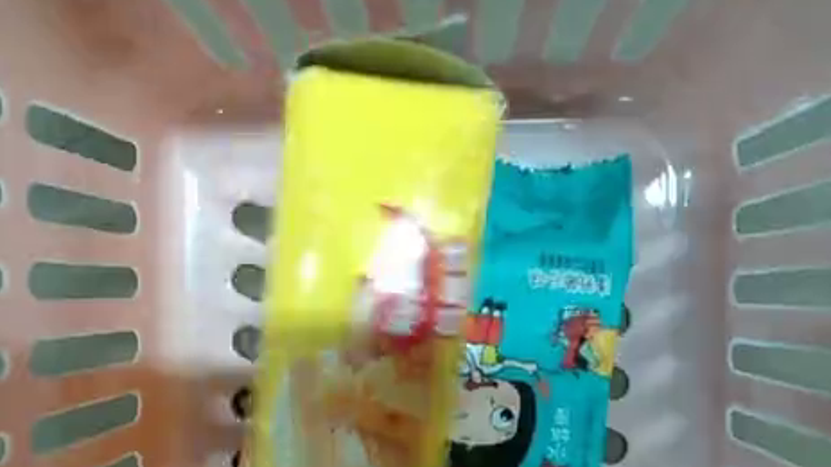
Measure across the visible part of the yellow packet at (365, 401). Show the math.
Actual span ≈ 3.1 cm
Opposite edges: (256, 388), (453, 413)
Apparent span = √((453 - 256)² + (413 - 388)²) = 199 px
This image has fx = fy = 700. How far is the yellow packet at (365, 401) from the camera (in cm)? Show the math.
Distance from the camera = focal length · actual span / apparent span = 700 · 3.1 / 199 = 10.9 cm
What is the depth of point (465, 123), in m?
0.108
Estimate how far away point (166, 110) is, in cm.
19.0
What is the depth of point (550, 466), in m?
0.161
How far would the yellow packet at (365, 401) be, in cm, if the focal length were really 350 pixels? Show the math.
Distance from the camera = focal length · actual span / apparent span = 350 · 3.1 / 199 = 5.5 cm
